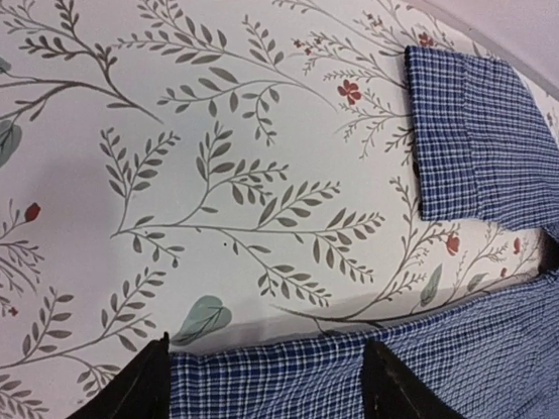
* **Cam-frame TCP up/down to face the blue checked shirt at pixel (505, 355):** down
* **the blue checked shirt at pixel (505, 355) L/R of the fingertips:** right
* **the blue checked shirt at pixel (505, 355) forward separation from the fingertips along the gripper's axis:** 8.5 centimetres
